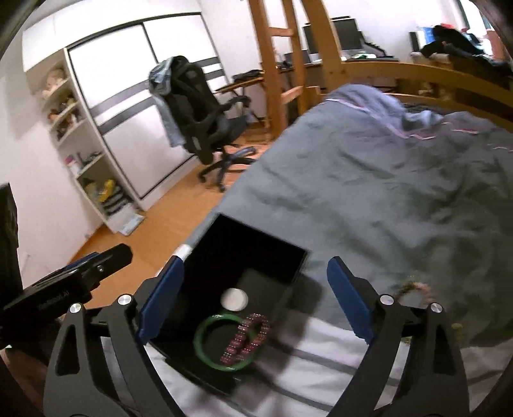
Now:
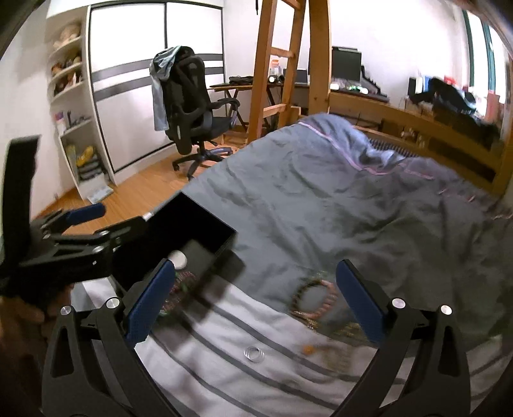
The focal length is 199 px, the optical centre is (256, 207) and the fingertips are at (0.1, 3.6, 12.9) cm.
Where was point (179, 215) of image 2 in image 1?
[225, 243]
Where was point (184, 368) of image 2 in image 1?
out of view
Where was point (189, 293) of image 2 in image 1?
[262, 341]
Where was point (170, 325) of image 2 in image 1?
[245, 382]
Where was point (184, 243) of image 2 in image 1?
[239, 277]
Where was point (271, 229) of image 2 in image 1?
[342, 233]
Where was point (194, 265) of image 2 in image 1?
[260, 303]
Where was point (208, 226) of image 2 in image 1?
[267, 250]
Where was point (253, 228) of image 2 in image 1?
[320, 237]
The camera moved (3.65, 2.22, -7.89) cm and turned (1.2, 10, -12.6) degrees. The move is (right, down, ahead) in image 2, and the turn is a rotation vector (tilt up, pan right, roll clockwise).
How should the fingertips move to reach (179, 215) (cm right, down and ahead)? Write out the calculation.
Match in image 1: (225, 243)
Lens distortion: small
Without the rotation = (225, 243) rotated by (-1.2, -10, 12.6) degrees = (180, 237)
Shift in y = 237 - 215 = 22 px
Pixels from centre = 237 - 207 = 30 px
Depth = (focal length * move down - pixels from centre * move ahead) / shift = (199 * 2.22 - 30 * (-7.89)) / 22 = (441.78 - (-236.7)) / 22 = 678.48 / 22 = 30.8 cm
Right of the camera ≈ -12.8 cm
Down from the camera ≈ 1.2 cm
Offset = (right, down, depth) - fingertips = (-12.8, 1.2, 30.8) - (0.1, 3.6, 12.9) = (-12.9, -2.4, 17.9) cm
Between the fingers? no
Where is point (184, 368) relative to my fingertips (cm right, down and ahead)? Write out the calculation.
Match in image 1: out of view, so can't triangulate
Estimated depth ≈ 17.8 cm
Right of the camera ≈ -9.2 cm
Down from the camera ≈ 20.4 cm
Offset = (right, down, depth) - fingertips = (-9.2, 20.4, 17.8) - (0.1, 3.6, 12.9) = (-9.3, 16.8, 4.9) cm
Between the fingers? no
